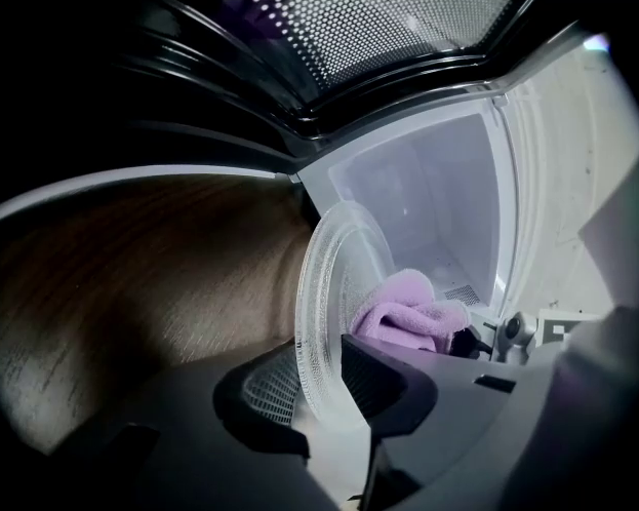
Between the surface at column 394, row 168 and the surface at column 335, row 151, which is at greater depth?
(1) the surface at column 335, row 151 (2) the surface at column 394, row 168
(2) the surface at column 394, row 168
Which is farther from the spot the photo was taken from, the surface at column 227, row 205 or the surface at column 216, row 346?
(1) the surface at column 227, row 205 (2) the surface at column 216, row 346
(1) the surface at column 227, row 205
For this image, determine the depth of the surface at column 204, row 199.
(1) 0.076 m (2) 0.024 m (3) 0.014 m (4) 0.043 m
(1) 0.076 m
